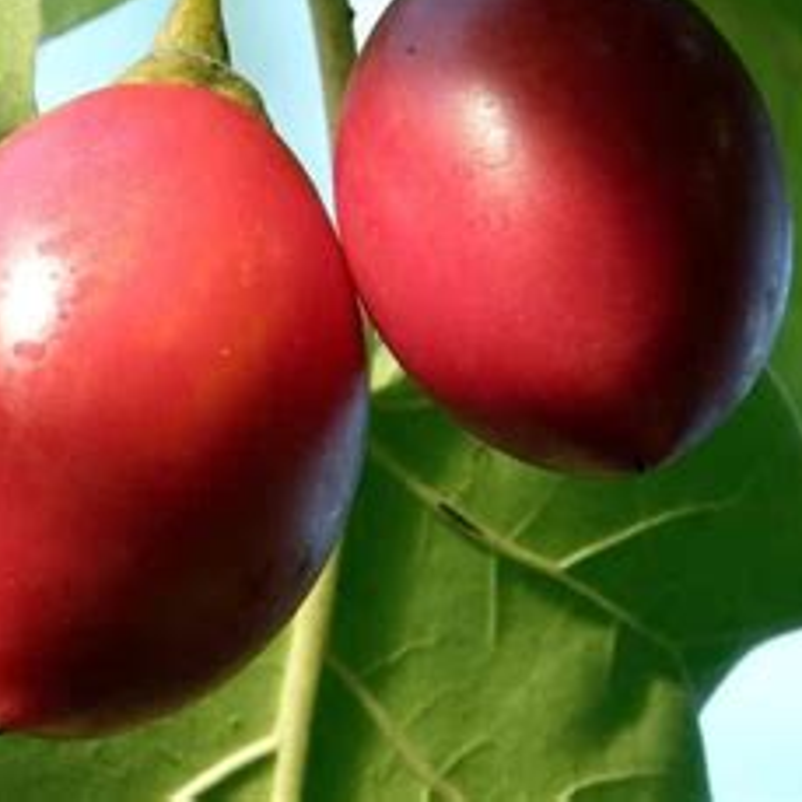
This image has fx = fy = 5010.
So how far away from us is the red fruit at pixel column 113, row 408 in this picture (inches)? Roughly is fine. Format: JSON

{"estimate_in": 18}

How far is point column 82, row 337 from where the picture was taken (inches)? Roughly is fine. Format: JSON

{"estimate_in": 18}

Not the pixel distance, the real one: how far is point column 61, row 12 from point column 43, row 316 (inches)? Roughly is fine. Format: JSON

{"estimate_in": 7}

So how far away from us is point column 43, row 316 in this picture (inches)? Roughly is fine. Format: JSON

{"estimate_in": 18}

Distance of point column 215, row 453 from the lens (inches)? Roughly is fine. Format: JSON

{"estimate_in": 18}

